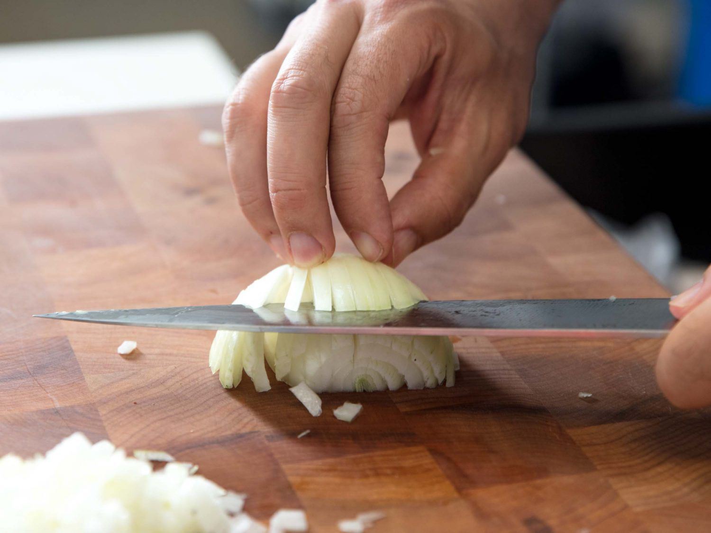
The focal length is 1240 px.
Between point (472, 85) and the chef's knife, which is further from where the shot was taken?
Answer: point (472, 85)
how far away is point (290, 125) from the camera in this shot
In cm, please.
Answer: 42.0 centimetres
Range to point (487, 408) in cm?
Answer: 41.7 centimetres
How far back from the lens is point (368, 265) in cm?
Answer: 43.3 centimetres
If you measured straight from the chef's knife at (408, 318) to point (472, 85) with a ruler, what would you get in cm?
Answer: 12.5 centimetres
